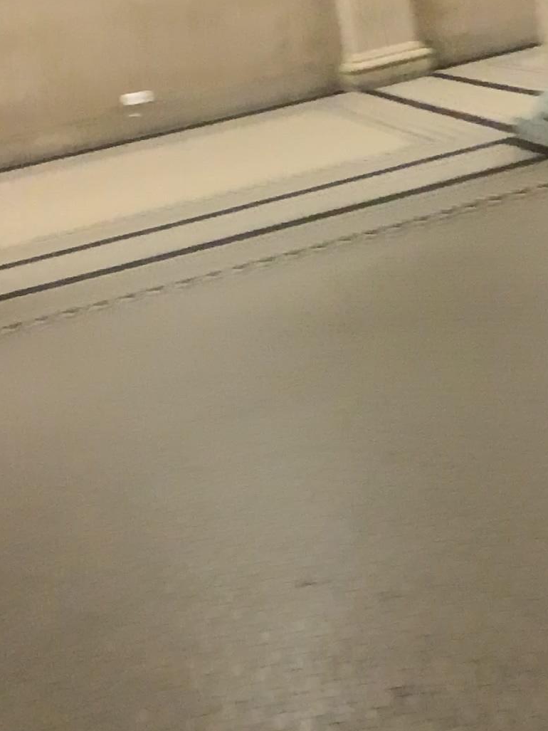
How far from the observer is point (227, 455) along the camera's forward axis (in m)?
3.24

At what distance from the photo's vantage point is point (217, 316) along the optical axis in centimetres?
443

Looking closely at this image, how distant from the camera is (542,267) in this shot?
4155mm

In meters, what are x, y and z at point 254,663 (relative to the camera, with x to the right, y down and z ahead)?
(-0.04, 0.60, 2.31)

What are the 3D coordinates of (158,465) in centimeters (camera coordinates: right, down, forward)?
(-33, 29, 328)

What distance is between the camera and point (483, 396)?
127 inches

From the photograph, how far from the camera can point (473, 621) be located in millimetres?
2285

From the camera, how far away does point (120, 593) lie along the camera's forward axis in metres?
2.67

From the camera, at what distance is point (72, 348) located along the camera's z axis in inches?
175

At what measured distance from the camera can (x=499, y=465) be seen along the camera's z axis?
284 centimetres

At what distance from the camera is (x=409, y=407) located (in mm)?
3277
